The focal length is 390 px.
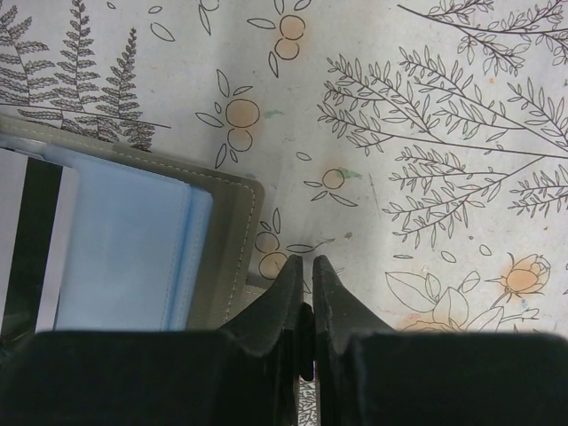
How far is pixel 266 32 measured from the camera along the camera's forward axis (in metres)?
0.144

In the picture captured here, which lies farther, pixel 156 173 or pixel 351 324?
pixel 156 173

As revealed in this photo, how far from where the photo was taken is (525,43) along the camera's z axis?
0.141 metres

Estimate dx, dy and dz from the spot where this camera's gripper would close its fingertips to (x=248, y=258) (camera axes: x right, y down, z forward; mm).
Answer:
(-24, -2, 7)

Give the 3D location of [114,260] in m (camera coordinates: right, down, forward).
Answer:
(-0.062, 0.018, 0.146)

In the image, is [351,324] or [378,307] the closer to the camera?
[351,324]

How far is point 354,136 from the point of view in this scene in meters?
0.147

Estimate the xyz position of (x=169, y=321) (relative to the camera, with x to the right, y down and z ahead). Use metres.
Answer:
(-0.044, 0.042, 0.150)

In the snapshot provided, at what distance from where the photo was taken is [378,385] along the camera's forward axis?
0.098 ft

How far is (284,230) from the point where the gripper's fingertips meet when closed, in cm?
1.7

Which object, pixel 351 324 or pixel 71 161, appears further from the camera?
pixel 71 161

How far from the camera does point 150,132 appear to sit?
150 mm

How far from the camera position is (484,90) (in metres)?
0.143

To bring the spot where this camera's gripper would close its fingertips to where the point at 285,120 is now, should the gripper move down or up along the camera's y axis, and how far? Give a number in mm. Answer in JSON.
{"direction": "up", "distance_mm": 55}

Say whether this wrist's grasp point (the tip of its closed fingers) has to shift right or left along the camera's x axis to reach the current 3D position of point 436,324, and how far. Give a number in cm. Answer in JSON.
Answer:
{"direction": "right", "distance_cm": 5.4}

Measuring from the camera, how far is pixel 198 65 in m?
0.146

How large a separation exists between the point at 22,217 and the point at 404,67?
0.488ft

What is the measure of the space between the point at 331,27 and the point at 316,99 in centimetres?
2.7

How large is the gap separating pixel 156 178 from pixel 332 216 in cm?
6.8

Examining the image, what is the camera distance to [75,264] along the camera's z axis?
0.146 m

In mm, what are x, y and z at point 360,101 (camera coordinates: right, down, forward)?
(30, -43, 146)

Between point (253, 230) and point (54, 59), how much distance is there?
97mm

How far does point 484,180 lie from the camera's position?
0.148 m

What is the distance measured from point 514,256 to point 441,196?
4.1 centimetres
